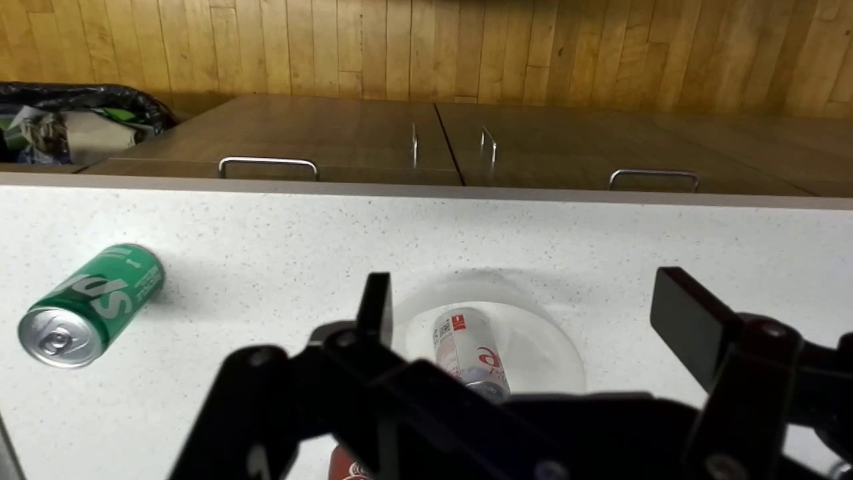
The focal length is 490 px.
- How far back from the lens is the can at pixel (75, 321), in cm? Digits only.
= 34.1
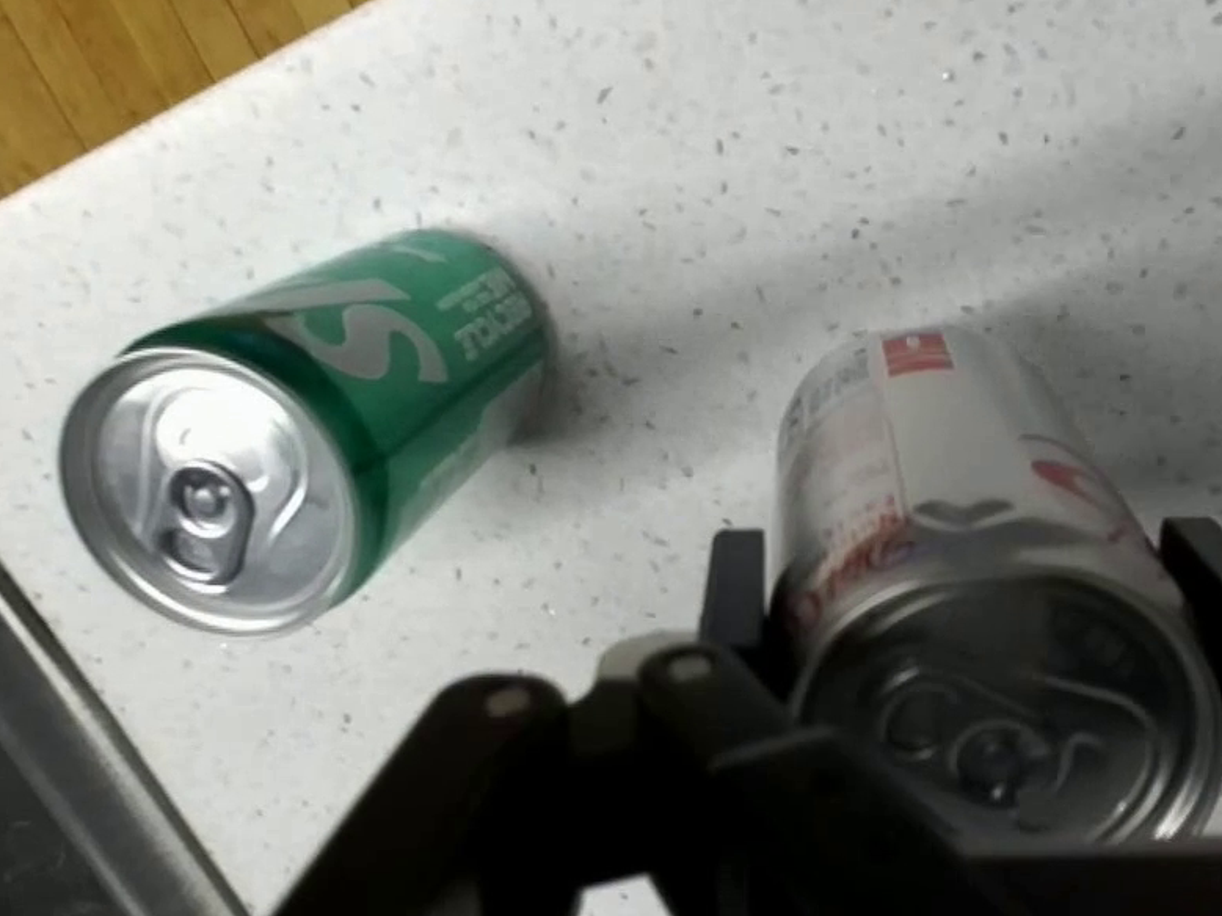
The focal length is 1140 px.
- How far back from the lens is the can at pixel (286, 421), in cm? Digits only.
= 18.8
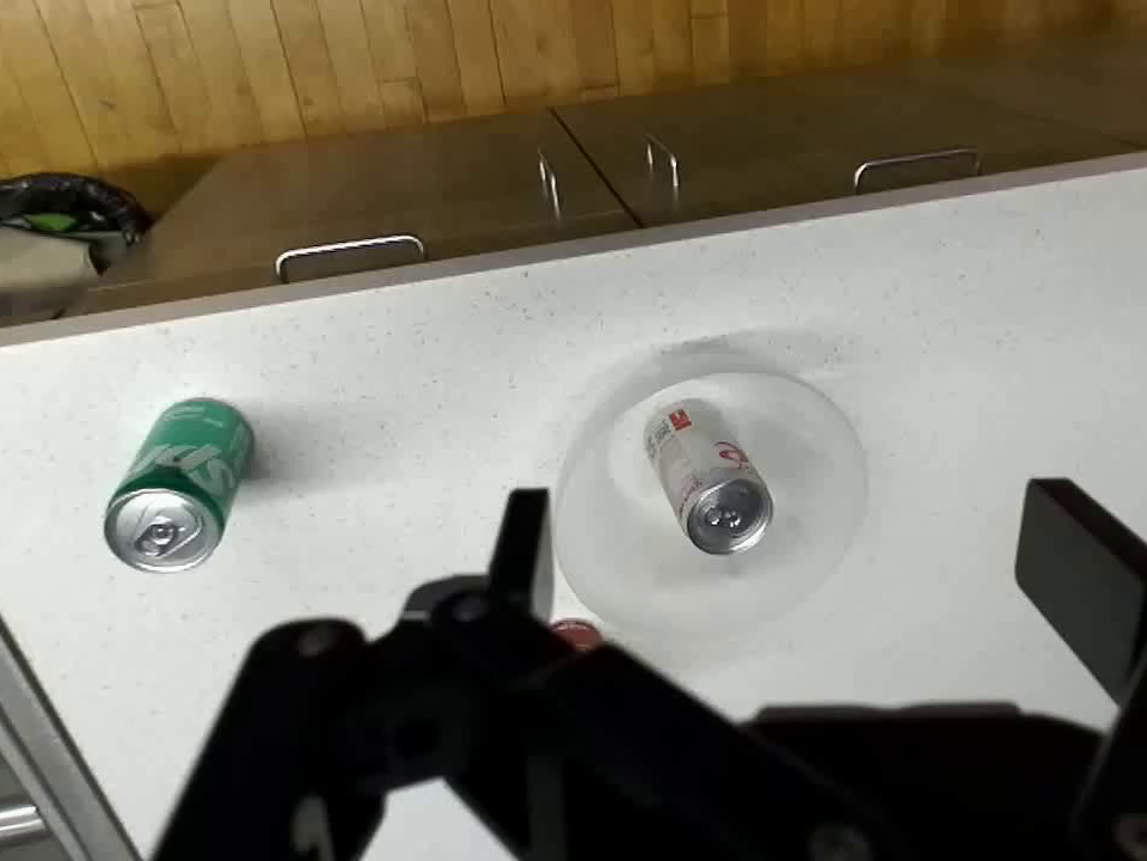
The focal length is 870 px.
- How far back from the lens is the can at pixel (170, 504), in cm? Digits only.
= 44.8
